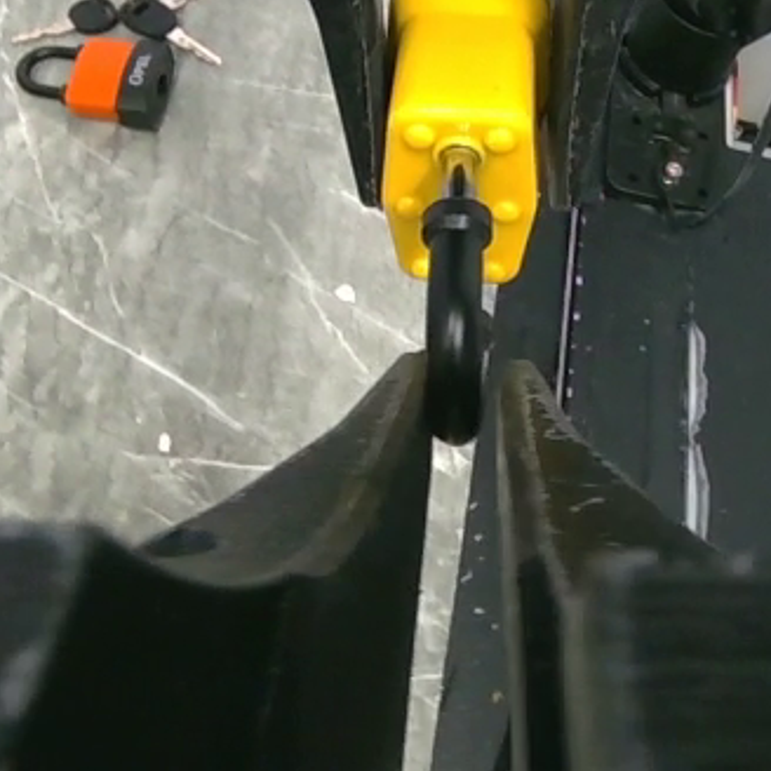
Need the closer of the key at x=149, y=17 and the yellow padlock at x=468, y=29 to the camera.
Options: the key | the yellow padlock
the yellow padlock
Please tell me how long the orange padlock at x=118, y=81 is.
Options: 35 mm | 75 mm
75 mm
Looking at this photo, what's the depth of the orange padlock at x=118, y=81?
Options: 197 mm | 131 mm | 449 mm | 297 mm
449 mm
